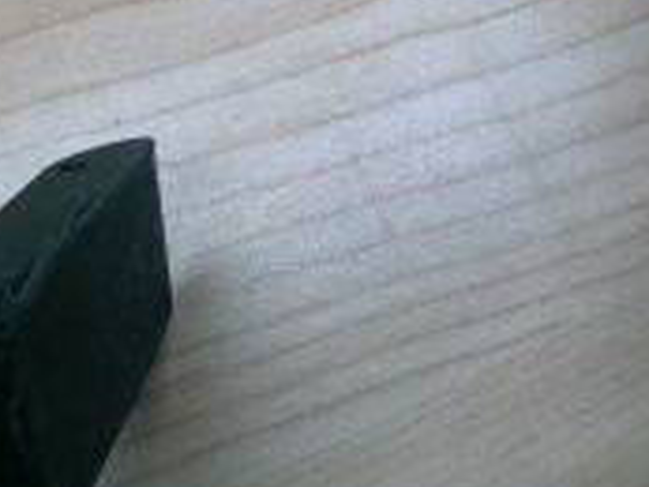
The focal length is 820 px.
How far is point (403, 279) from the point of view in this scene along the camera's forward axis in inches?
4.12

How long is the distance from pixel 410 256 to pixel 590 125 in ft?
0.106

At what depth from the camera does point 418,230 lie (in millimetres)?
107

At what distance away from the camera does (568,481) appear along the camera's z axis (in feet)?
0.306

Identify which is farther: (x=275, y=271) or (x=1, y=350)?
(x=275, y=271)

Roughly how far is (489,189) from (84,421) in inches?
2.33

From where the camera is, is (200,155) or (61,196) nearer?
(61,196)

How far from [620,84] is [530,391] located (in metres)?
0.047

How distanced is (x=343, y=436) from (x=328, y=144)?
0.040 m

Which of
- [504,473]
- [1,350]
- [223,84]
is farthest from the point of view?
[223,84]

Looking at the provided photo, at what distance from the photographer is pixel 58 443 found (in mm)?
71

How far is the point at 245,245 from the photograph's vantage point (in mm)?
108

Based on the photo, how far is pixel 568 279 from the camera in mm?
103

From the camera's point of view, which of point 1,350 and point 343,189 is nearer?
point 1,350

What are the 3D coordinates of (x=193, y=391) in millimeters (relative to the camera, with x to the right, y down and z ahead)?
(-16, 18, 101)

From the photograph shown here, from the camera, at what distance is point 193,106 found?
0.384 ft

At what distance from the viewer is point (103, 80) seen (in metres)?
0.120

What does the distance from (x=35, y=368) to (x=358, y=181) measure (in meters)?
0.054

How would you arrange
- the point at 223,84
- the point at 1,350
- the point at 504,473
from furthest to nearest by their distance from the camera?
the point at 223,84 > the point at 504,473 > the point at 1,350

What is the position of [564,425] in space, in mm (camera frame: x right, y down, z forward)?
(29, 22, 96)

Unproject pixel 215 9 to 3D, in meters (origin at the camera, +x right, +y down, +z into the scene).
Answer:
(-0.016, -0.035, 0.124)

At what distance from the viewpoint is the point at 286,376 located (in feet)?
0.331

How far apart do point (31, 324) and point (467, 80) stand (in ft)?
0.235
